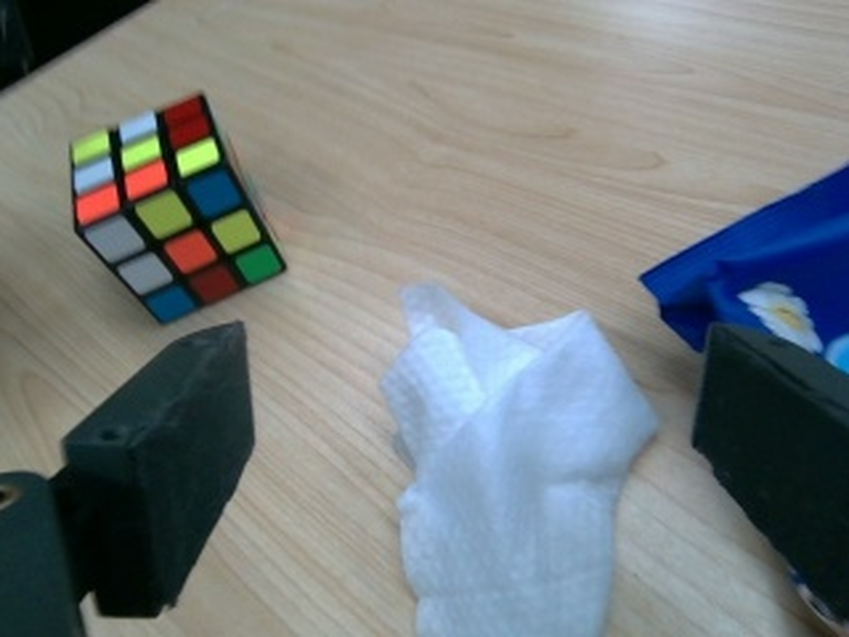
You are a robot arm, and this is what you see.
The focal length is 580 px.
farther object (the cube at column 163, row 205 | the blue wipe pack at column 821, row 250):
the cube
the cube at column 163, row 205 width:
0.057 metres
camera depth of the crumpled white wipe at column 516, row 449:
0.148 metres
